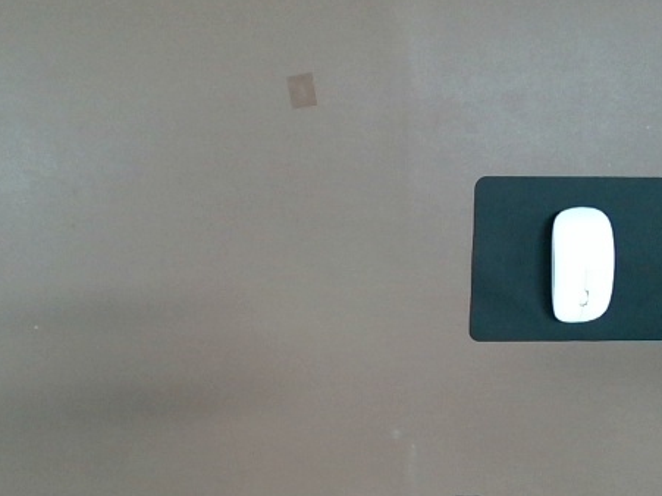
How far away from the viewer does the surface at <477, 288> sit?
Looks like 56.4 cm.
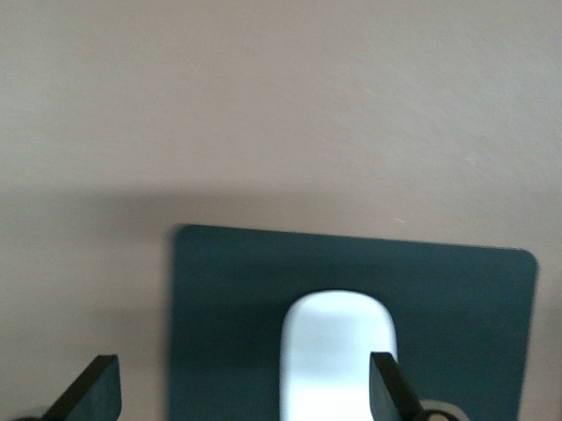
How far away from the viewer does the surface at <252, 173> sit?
Looks like 23.6 cm.
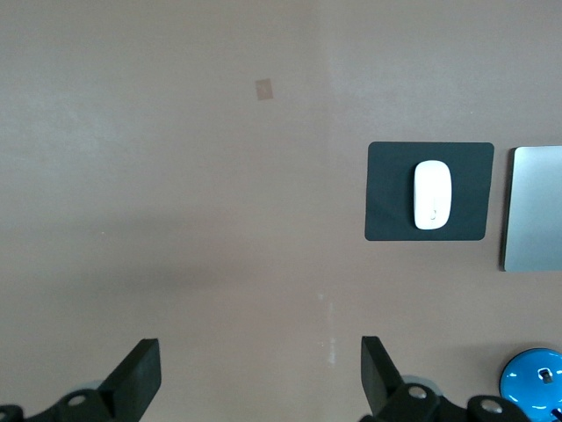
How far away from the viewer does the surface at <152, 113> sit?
Looks like 52.3 cm.
